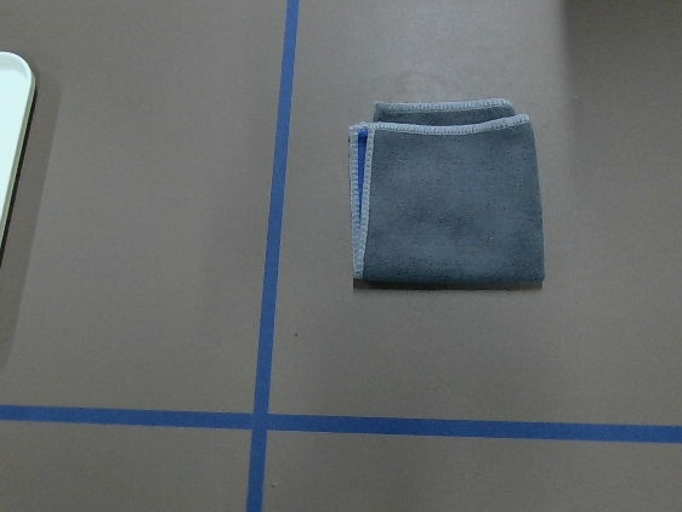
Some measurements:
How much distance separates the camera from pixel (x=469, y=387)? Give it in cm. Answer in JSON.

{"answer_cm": 36.0}

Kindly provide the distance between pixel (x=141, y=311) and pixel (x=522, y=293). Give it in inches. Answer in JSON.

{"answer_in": 10.3}

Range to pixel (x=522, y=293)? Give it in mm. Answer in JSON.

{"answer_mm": 375}

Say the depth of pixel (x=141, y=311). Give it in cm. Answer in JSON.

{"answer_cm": 39.5}

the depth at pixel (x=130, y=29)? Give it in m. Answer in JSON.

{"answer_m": 0.467}

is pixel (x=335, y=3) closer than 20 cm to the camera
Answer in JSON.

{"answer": false}

